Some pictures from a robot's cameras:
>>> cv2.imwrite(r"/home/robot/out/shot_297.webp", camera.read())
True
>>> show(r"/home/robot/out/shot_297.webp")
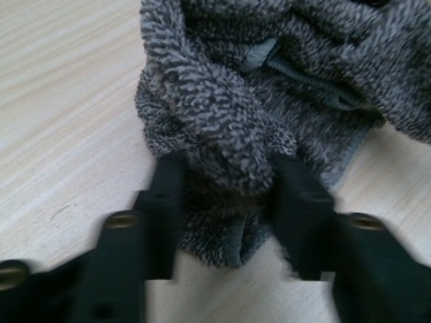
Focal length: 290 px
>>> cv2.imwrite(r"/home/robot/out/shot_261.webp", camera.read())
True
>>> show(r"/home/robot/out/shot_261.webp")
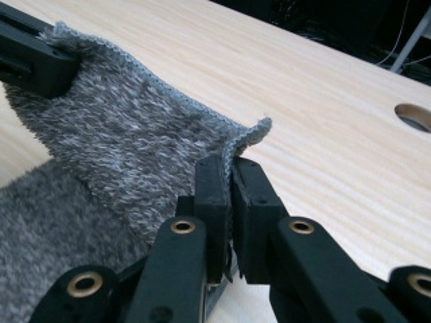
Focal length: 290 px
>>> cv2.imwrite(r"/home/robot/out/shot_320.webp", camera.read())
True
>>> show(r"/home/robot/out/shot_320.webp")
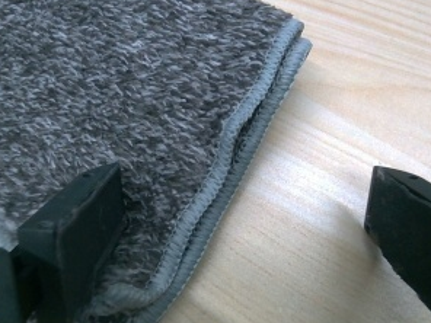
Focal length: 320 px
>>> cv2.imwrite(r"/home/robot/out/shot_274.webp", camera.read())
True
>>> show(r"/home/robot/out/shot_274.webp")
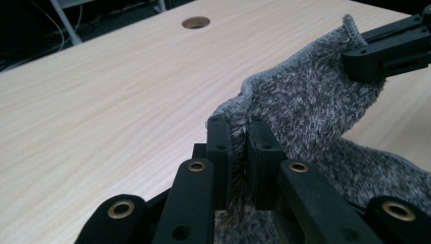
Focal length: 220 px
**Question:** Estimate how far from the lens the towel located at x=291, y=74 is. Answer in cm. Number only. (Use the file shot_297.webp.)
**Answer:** 11.1

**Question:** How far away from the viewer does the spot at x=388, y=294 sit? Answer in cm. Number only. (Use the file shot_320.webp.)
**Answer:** 9.5

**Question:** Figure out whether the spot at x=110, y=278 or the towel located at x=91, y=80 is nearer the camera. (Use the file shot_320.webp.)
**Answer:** spot at x=110, y=278

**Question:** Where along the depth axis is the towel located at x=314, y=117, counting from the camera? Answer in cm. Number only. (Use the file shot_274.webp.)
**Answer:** 11.0

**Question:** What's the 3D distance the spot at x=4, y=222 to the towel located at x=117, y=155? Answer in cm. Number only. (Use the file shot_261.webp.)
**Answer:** 10.5

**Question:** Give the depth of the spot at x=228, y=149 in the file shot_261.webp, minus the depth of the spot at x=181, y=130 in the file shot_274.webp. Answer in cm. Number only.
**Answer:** -13.0

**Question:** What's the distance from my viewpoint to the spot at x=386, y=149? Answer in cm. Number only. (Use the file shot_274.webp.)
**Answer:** 19.4

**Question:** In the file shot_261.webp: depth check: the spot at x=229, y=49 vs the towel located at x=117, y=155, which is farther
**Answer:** spot at x=229, y=49

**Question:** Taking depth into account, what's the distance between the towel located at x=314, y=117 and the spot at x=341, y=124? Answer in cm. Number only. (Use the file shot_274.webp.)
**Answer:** 1.8

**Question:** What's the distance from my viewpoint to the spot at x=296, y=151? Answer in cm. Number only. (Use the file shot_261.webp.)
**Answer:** 25.3

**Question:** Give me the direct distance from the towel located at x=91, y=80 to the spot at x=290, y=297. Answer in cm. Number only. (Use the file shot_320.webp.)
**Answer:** 9.1

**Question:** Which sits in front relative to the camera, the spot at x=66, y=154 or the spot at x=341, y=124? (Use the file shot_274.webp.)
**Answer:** spot at x=341, y=124

